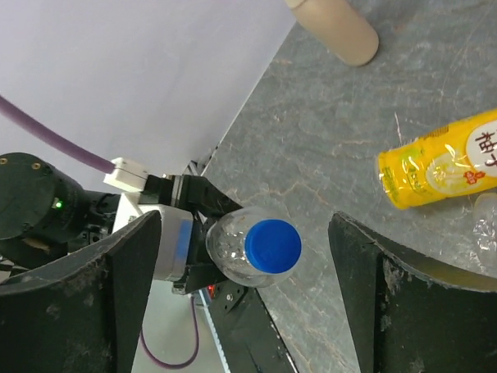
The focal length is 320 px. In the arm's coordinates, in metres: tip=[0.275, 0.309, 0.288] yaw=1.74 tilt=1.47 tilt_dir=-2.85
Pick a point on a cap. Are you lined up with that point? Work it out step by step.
Cap: pixel (272, 241)
Going straight down, the gripper lands at: (302, 238)
Offset right in the image ≈ -0.012 m
Offset up in the image ≈ -0.001 m
Image right, in the arm's axes = (cos(yaw), sin(yaw)) = (cos(1.74), sin(1.74)) = (-0.168, 0.986)
Image up, in the arm's axes = (-sin(yaw), cos(yaw)) = (-0.986, -0.168)
Move = offset right · image right + offset up · image up = -0.012 · (-0.168, 0.986) + (-0.001) · (-0.986, -0.168) = (0.003, -0.012) m
New position = tip + move = (0.275, 0.309) + (0.003, -0.012) = (0.278, 0.297) m
Length of the move = √(0.003² + (-0.012)²) = 0.012 m
Lined up (within 0.02 m)? 0.012 < 0.02, so yes
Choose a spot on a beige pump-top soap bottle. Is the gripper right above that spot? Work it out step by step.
Beige pump-top soap bottle: pixel (321, 11)
Going straight down, the gripper lands at: (302, 238)
Offset right in the image ≈ -0.013 m, after correcting for the viewing angle (in raw pixels, the point is right of the landing spot)
Offset up in the image ≈ 0.333 m
Image right, in the arm's axes = (cos(yaw), sin(yaw)) = (cos(1.74), sin(1.74)) = (-0.168, 0.986)
Image up, in the arm's axes = (-sin(yaw), cos(yaw)) = (-0.986, -0.168)
Move = offset right · image right + offset up · image up = -0.013 · (-0.168, 0.986) + 0.333 · (-0.986, -0.168) = (-0.326, -0.069) m
New position = tip + move = (0.275, 0.309) + (-0.326, -0.069) = (-0.051, 0.240) m
Length of the move = √((-0.326)² + (-0.069)²) = 0.333 m
Lined up (within 0.02 m)? 0.333 ≥ 0.02, so no
